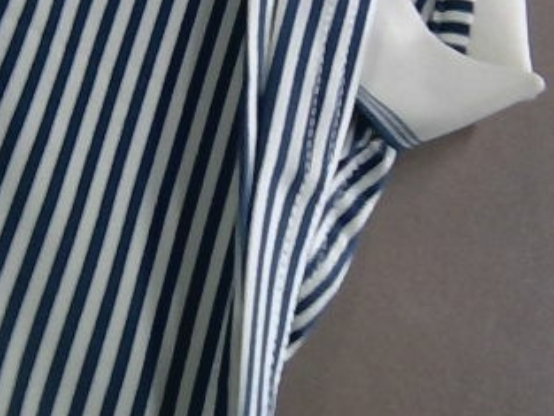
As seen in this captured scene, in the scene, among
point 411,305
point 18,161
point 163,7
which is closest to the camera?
point 18,161

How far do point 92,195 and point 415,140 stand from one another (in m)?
0.087

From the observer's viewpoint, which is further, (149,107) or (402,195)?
(402,195)

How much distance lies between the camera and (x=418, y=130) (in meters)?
0.220

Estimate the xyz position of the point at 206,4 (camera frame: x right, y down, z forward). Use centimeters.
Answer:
(-1.8, -5.1, 20.4)

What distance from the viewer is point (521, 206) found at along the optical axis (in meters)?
0.249

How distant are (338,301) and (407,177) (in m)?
0.042

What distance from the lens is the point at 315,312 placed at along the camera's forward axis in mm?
207

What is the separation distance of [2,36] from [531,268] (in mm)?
160

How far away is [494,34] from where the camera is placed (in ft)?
0.792

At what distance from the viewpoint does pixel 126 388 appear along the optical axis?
0.180 meters

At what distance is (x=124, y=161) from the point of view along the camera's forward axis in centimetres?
18.8

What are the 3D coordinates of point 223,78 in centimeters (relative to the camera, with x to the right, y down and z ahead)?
(-1.3, -3.2, 20.2)

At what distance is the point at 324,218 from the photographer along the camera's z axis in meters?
0.211

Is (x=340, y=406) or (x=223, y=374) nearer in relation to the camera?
(x=223, y=374)

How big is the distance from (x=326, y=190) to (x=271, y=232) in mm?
21

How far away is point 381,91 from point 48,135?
0.088m

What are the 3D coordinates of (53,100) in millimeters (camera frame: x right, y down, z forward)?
(-51, -25, 183)

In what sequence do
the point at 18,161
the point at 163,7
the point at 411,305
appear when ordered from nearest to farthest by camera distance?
the point at 18,161
the point at 163,7
the point at 411,305

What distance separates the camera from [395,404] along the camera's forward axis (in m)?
0.218

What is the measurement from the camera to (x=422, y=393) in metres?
0.222

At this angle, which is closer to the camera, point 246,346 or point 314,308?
point 246,346

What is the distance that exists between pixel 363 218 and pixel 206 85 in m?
0.055
